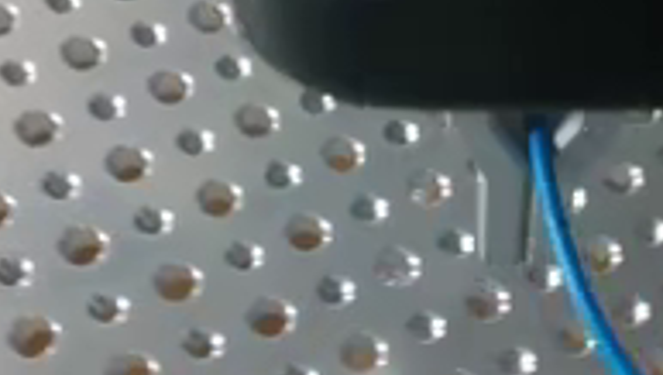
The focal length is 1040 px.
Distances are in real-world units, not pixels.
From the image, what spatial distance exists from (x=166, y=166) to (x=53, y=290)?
3.4 cm

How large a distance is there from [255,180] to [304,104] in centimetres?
2.2

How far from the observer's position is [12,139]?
0.228 m

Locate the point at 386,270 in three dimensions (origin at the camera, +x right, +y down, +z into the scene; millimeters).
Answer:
(12, 18, 221)

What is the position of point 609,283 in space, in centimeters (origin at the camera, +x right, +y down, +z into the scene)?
(6.0, 2.1, 22.1)

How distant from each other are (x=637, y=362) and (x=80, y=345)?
0.370 feet

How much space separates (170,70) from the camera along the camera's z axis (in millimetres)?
236

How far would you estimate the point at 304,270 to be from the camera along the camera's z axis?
0.219 m

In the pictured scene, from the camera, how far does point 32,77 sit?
0.766 ft

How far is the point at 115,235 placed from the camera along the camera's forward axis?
22.0 centimetres

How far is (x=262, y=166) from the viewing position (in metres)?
0.228

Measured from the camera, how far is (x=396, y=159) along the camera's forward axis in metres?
0.230

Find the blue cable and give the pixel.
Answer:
(599,328)

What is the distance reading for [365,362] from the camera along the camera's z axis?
8.36 inches

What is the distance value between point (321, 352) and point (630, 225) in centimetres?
7.4
